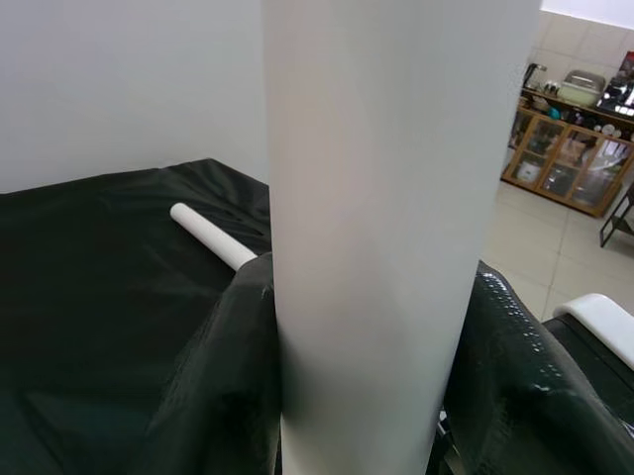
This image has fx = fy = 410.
[request] Give a pixel on a leg, and its distance along the optical axis in millimeters.
[reply] (386, 247), 55 mm
